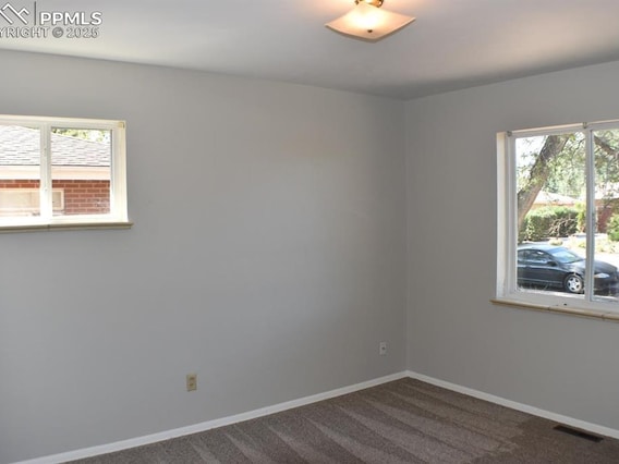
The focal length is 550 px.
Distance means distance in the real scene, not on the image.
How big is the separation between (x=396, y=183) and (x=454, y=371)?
163 centimetres

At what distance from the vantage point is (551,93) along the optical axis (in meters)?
3.75

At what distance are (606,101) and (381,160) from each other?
1725 mm

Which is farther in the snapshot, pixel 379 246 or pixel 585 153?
pixel 379 246

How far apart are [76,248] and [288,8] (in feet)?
6.16

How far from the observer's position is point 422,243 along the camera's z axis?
466 cm

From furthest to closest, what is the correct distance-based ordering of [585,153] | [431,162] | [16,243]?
[431,162]
[585,153]
[16,243]

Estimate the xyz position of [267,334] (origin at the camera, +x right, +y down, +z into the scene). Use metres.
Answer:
(-0.30, 0.74, 3.98)

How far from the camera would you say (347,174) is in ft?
14.4

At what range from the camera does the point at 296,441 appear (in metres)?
3.50

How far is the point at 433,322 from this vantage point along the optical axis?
15.1 ft

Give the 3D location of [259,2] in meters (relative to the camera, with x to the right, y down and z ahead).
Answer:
(-0.21, -0.99, 2.38)

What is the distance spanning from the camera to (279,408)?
4029 millimetres

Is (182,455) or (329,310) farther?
(329,310)

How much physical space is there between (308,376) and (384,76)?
2276mm

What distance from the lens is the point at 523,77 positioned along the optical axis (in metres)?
3.88

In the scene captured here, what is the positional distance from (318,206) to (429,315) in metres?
1.35

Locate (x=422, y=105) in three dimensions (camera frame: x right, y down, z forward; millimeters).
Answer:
(947, -1065, 4610)

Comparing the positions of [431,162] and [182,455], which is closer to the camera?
[182,455]

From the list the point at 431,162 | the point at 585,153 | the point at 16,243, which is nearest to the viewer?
the point at 16,243

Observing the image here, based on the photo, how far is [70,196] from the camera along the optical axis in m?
3.32

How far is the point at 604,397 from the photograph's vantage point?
3.54m

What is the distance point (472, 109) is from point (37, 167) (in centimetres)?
308
